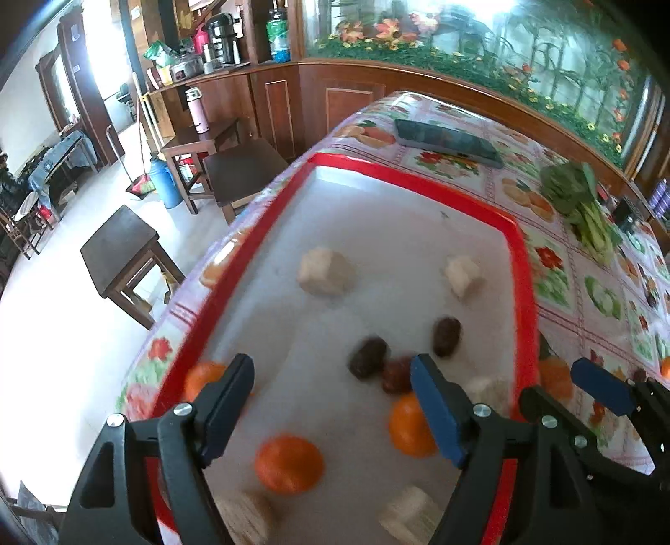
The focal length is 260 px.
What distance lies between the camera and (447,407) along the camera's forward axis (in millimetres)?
74

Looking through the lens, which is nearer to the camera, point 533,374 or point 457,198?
point 533,374

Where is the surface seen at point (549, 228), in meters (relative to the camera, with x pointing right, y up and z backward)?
(0.266, 0.074, -0.224)

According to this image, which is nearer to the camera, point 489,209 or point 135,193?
point 489,209

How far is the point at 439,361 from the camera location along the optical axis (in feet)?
0.488

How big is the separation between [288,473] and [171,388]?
7.8cm

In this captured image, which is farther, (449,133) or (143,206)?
(143,206)

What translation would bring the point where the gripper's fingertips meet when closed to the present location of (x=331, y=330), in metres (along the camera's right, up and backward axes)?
(0.000, 0.009, -0.028)

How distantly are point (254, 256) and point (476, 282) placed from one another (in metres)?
0.156

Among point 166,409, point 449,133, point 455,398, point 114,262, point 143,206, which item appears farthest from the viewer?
point 143,206

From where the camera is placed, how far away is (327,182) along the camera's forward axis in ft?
0.743

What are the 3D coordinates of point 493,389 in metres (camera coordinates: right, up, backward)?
(0.103, -0.064, -0.132)

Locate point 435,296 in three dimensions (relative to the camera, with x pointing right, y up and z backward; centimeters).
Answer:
(7.4, -0.5, -17.2)

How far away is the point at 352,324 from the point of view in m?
0.161

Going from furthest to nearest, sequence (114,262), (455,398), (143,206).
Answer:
(143,206) → (114,262) → (455,398)

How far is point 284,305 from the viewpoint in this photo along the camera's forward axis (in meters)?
0.166

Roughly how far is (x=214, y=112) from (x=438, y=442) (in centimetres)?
154.0

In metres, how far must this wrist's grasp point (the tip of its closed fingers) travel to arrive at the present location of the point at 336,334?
0.028

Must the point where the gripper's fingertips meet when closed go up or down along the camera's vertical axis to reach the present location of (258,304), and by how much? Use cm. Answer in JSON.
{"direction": "up", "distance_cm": 2.4}

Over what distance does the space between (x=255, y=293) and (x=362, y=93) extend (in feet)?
3.870

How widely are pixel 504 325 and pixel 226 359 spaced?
0.644 ft

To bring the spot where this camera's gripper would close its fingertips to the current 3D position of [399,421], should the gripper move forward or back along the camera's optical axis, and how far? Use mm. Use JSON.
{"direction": "back", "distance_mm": 20}

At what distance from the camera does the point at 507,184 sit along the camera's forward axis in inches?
10.35

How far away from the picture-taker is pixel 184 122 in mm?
1322

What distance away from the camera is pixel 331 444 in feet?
0.405

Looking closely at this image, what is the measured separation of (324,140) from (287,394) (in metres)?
0.321

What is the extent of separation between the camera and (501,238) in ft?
0.647
